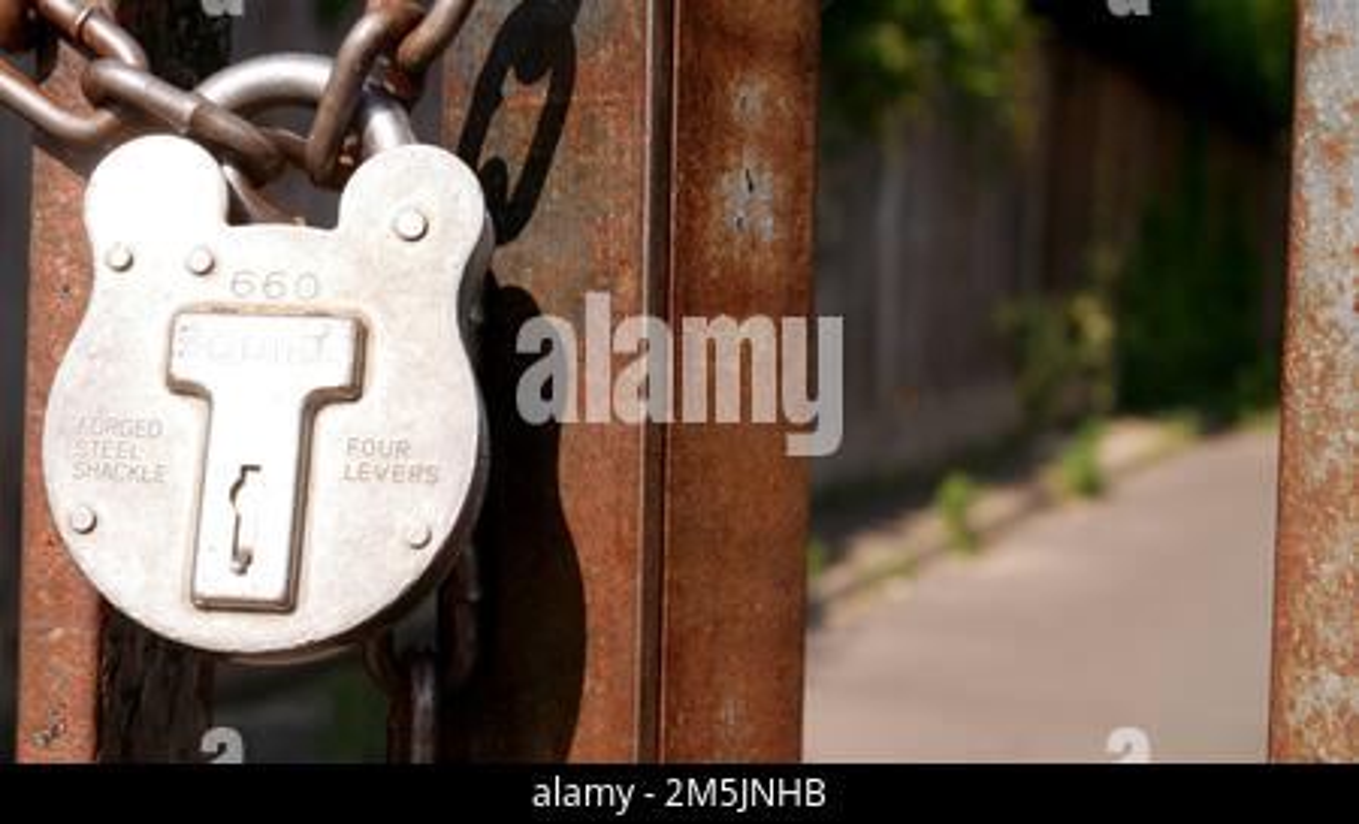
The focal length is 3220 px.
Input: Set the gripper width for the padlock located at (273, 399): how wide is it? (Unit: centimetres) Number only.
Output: 6.6
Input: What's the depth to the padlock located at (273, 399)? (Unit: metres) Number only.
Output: 0.494
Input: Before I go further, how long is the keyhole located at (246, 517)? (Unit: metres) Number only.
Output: 0.017
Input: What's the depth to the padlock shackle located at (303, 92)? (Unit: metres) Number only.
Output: 0.518
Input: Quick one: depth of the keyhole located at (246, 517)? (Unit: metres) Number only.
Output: 0.490
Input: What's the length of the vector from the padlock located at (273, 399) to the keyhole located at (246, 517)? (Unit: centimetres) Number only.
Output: 1.9
